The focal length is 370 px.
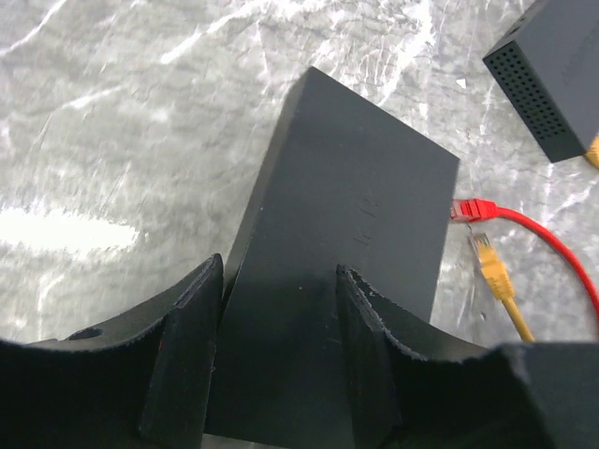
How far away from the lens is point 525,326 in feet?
0.739

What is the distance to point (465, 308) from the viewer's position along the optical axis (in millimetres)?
223

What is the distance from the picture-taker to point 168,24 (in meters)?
0.169

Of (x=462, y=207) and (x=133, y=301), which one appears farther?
(x=462, y=207)

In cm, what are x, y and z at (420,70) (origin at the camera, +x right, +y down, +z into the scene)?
(7.9, -10.1, 23.6)

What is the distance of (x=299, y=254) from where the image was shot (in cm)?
15.4

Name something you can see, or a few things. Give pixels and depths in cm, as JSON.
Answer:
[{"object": "switch", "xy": [346, 215], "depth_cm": 16.6}]

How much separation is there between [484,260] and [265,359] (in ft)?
0.504

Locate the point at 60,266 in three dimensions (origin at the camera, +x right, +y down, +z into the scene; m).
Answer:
(-0.090, 0.015, 0.138)

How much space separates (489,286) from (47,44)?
26.6cm

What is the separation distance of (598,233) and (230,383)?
0.321m

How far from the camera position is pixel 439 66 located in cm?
24.5

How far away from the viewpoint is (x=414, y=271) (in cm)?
17.7

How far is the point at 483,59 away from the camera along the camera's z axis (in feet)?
0.866

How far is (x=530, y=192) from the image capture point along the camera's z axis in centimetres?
26.7

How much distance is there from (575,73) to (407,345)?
30.3cm

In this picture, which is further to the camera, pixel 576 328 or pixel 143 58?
pixel 576 328

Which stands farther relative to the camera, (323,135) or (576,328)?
(576,328)
